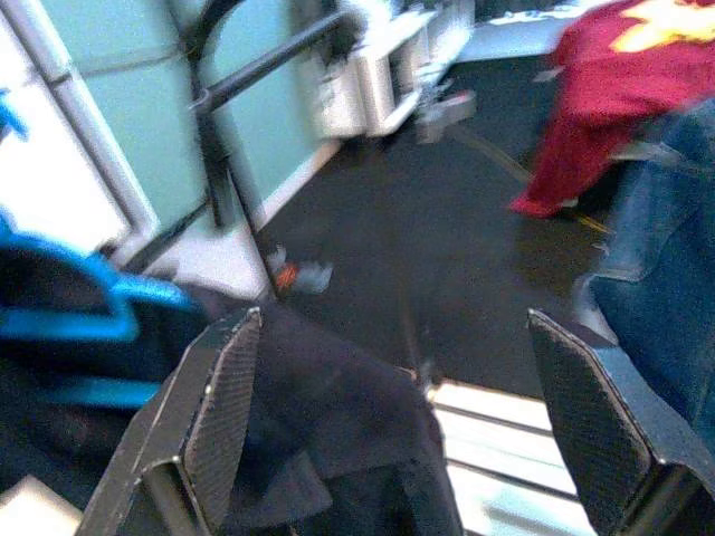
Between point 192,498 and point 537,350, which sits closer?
point 192,498

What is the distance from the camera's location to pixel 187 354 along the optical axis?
0.088 m

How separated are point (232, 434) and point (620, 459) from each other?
0.067 meters

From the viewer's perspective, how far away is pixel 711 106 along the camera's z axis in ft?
0.896

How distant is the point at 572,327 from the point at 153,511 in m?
0.084

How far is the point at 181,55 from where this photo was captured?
0.978 ft

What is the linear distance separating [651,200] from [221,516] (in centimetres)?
33.1

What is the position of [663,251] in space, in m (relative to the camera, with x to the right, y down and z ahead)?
(0.206, -0.006, 0.303)

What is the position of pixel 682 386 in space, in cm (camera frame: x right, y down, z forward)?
(22.0, 8.6, 30.4)

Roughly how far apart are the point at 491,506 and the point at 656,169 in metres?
0.750

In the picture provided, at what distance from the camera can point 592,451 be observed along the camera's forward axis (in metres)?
0.081

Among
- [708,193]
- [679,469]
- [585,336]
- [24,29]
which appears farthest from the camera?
[24,29]

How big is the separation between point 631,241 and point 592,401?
0.289m

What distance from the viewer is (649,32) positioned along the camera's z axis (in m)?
1.256

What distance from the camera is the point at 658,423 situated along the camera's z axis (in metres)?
0.070

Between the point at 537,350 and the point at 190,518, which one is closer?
the point at 190,518

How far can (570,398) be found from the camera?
0.292ft

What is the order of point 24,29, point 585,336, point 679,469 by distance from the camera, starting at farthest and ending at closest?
point 24,29, point 585,336, point 679,469

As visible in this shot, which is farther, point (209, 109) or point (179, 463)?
point (209, 109)

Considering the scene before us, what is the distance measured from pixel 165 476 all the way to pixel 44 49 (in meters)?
1.300

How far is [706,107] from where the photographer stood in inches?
10.82

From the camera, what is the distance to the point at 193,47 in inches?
11.83

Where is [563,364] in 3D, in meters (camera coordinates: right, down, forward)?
(0.042, 0.021, 0.092)
